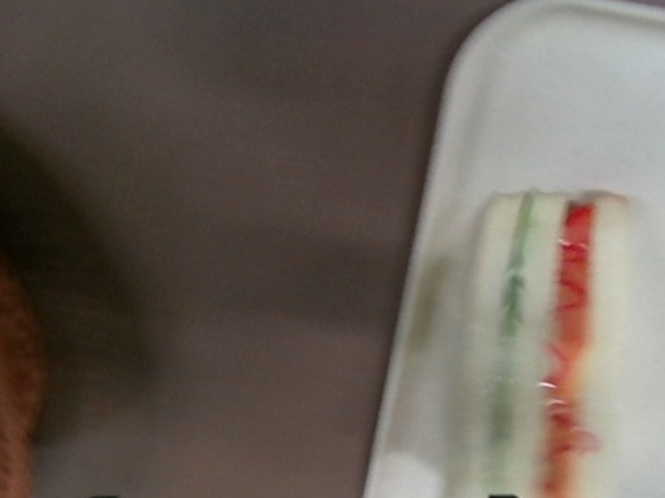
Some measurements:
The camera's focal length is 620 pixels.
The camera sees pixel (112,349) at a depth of 31.4 cm.
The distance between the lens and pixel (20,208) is 29.3 cm.
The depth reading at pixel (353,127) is 23.9 cm.
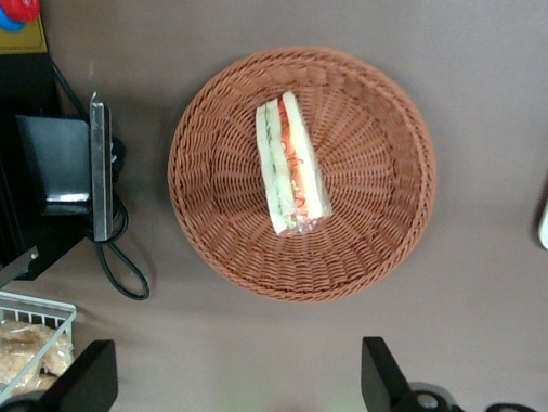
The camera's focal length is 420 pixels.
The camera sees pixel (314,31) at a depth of 45.1 cm.
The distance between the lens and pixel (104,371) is 13.8 cm.
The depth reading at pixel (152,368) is 65.7 cm.
